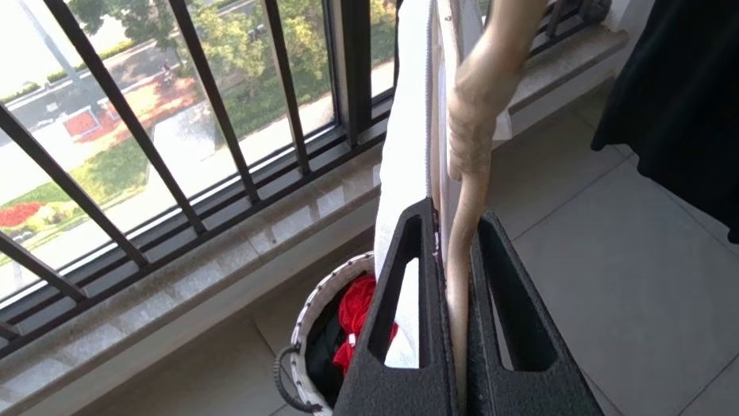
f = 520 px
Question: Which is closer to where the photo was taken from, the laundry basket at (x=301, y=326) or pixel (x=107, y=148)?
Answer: pixel (x=107, y=148)

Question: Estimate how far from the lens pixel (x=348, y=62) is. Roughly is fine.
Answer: 88 cm

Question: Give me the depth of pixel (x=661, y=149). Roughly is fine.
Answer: 80 cm

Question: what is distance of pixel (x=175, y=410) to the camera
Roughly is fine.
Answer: 102 cm

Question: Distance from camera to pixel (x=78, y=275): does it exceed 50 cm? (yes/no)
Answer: yes

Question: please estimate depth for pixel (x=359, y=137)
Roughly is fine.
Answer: 103 cm

